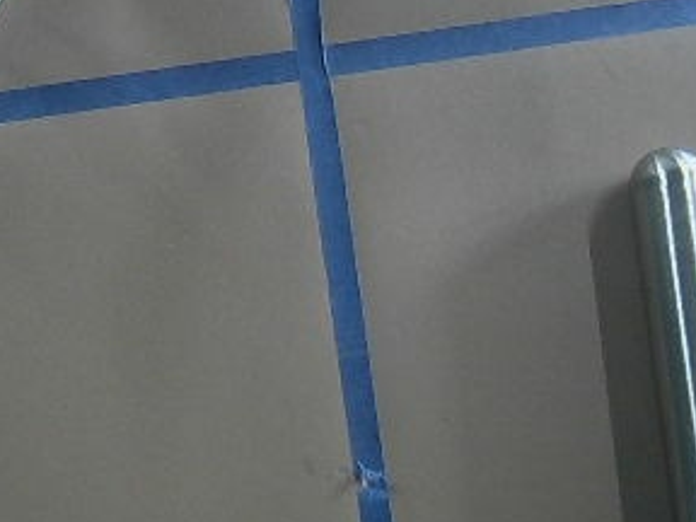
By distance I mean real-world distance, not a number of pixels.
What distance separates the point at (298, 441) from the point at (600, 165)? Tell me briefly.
Somewhere around 5.1 inches.
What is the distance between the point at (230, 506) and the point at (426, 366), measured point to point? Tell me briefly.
Somewhere around 3.0 inches.
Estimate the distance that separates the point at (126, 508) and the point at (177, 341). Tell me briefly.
Somewhere around 2.2 inches.
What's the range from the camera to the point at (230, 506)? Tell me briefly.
It's about 13.9 inches away.
